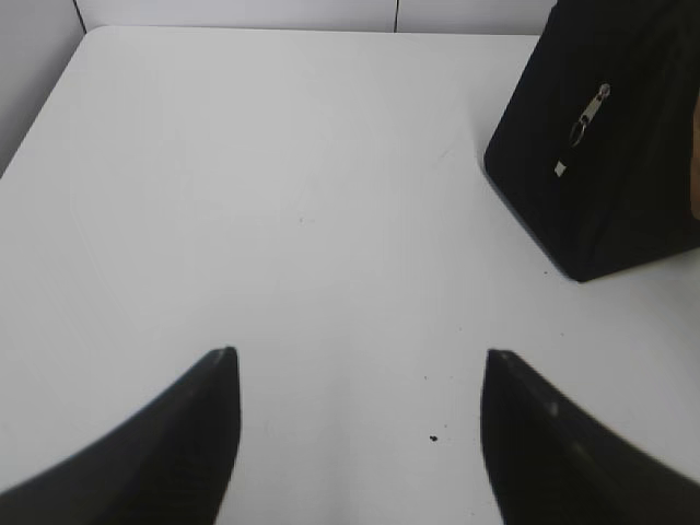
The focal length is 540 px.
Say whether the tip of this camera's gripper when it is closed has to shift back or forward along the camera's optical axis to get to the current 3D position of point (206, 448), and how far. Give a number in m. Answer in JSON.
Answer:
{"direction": "back", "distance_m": 0.024}

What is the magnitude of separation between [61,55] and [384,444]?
0.562 meters

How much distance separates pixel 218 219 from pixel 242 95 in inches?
7.11

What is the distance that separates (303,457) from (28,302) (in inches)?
9.11

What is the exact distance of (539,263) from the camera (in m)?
0.435

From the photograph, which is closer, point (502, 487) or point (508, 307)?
point (502, 487)

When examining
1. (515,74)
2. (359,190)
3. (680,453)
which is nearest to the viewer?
(680,453)

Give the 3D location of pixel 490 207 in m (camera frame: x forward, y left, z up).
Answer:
(0.475, -0.124, 0.033)

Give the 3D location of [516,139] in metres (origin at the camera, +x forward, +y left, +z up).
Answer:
(0.453, -0.140, 0.088)

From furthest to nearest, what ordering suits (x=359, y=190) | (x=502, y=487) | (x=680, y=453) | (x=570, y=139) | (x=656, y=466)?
(x=359, y=190), (x=570, y=139), (x=680, y=453), (x=502, y=487), (x=656, y=466)

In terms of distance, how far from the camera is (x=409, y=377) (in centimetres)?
36.4

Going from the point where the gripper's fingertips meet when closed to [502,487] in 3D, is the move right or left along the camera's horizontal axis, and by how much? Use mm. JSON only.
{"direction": "right", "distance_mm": 27}

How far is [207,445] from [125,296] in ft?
1.091

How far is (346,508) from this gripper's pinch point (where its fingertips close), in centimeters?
22.3

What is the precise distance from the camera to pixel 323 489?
0.315 m

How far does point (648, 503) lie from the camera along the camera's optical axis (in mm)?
66

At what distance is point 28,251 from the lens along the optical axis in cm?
42.4

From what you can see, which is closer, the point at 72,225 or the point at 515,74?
the point at 72,225

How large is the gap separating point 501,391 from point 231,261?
34.2 centimetres

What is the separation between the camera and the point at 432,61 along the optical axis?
0.631 meters

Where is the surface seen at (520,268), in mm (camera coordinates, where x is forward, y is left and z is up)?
(430, -135, -19)

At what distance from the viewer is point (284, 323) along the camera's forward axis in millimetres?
389

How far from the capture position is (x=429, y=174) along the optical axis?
1.642 ft

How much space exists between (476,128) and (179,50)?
35.1cm

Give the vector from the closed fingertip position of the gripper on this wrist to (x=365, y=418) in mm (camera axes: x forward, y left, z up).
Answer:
(223, -8, -79)

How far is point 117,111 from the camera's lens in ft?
1.798

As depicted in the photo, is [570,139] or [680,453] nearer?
[680,453]
